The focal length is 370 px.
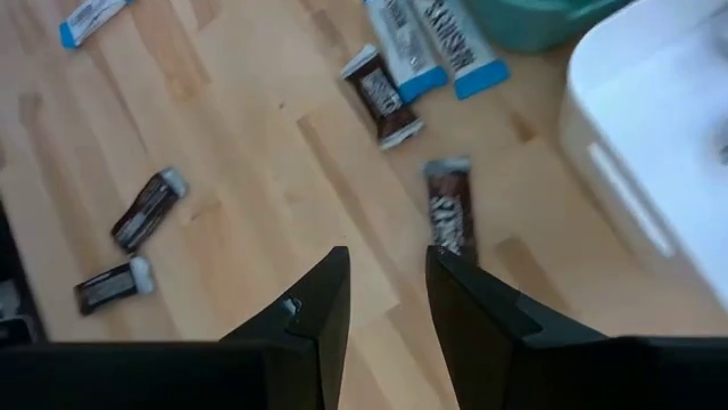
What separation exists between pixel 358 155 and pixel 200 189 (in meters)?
0.14

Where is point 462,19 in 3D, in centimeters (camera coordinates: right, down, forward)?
(6.4, -11.8, 23.9)

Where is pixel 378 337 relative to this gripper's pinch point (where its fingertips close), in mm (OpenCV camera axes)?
(0, 72, 143)

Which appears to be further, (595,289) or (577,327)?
(595,289)

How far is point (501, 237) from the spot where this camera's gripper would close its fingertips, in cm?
14.6

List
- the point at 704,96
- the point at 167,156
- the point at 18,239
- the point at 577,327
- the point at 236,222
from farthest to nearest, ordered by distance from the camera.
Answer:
the point at 18,239 → the point at 167,156 → the point at 236,222 → the point at 704,96 → the point at 577,327

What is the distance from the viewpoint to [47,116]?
0.38 metres

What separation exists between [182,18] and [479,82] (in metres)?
0.27

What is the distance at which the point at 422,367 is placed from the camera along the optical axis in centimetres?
24.1

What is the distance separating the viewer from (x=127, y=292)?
0.31 m

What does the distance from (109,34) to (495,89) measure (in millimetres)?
365

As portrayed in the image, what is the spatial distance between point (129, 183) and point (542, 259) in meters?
0.34

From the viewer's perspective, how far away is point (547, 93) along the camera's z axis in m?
0.23

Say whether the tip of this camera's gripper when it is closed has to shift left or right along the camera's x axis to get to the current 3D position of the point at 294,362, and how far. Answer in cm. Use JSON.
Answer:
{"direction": "left", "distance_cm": 1.8}

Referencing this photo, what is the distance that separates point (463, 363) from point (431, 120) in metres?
0.20

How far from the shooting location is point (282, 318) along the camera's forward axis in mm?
65

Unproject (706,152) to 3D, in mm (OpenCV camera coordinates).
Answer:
(187, -28, 200)

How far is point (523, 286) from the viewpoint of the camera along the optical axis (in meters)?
0.23

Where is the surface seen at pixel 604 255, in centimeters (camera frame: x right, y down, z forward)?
(14.1, 3.0, 21.4)

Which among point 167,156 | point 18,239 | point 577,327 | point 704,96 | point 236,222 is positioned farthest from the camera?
point 18,239

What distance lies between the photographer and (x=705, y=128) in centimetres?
20.1

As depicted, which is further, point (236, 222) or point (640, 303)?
point (236, 222)

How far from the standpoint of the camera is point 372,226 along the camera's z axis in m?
0.26

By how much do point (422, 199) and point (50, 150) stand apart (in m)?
0.38

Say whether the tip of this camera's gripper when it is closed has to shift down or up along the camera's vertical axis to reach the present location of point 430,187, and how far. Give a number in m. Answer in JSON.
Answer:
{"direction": "up", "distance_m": 0.029}

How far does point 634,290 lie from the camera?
208mm

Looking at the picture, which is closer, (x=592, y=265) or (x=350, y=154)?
(x=592, y=265)
